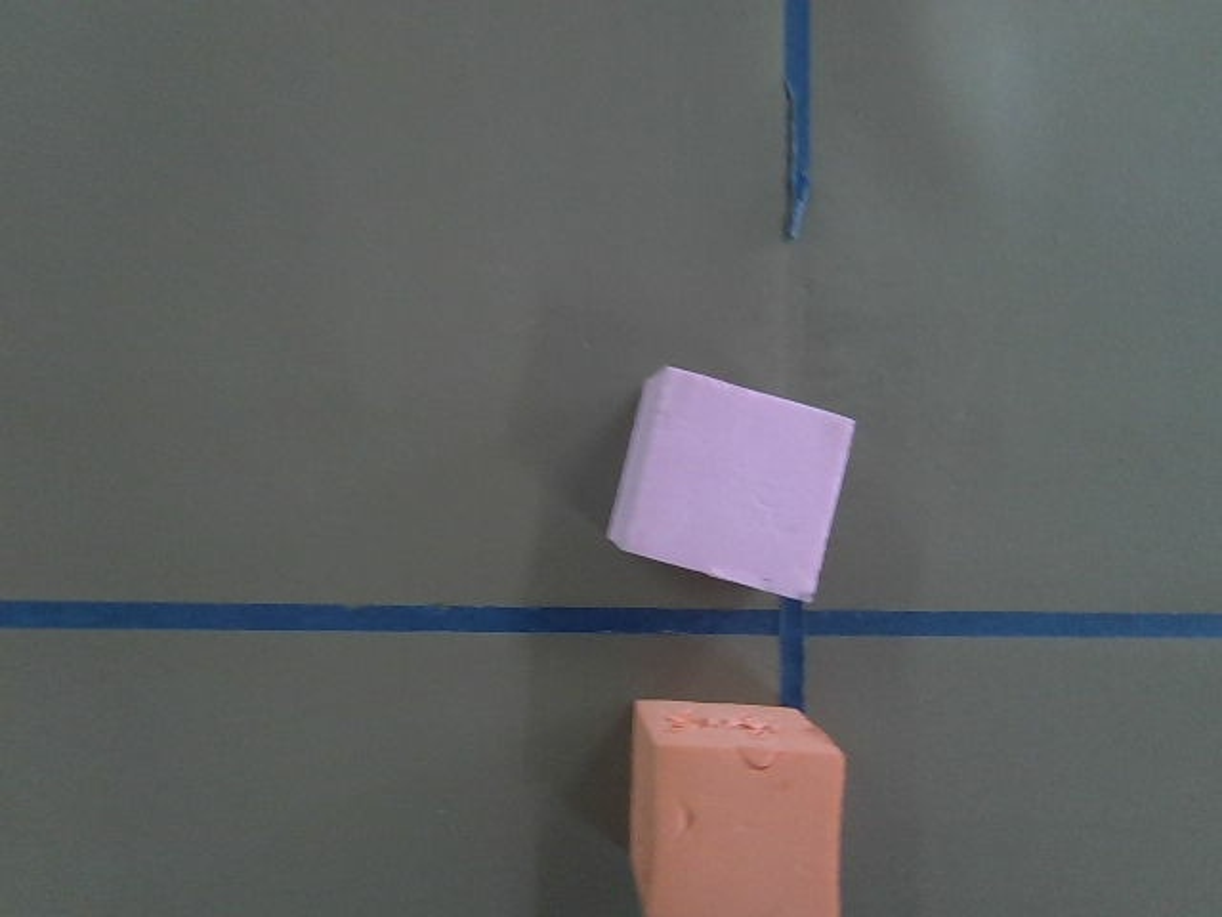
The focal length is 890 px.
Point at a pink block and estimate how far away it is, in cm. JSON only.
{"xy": [732, 478], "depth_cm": 27.8}
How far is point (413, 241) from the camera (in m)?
0.328
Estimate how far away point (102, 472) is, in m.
0.319
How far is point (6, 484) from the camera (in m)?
0.316
